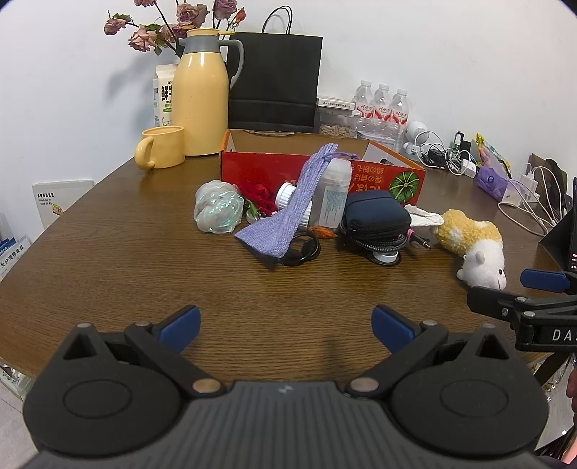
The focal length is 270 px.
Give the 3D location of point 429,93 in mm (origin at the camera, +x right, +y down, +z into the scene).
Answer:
(497, -515, 742)

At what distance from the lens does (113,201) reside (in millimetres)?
379

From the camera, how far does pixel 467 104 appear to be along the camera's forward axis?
0.75 m

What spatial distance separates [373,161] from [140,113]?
760mm

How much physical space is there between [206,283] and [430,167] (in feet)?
2.57

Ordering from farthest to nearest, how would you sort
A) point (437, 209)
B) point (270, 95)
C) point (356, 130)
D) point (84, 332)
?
point (356, 130) > point (270, 95) > point (437, 209) > point (84, 332)

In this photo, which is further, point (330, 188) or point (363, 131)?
point (363, 131)

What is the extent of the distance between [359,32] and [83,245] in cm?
89.9

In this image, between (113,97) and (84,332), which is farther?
(113,97)

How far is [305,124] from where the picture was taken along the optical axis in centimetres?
69.8

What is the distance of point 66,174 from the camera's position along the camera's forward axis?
823 millimetres

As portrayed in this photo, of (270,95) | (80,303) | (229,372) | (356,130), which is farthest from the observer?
(356,130)

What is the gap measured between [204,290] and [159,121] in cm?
58.4

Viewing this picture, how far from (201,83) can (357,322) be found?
56.2 cm

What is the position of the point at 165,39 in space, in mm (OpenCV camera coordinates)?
(-325, -539, 517)

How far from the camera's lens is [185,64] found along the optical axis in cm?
47.9

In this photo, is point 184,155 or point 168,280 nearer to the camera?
point 168,280

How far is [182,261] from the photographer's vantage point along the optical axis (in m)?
0.27

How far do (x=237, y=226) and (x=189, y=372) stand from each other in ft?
0.92

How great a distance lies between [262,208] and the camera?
332 millimetres

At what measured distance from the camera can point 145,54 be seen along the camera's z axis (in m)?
0.63

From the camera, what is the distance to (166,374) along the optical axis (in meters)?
0.06

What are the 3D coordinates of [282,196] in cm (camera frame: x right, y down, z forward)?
(-0.6, -5.9, 35.1)
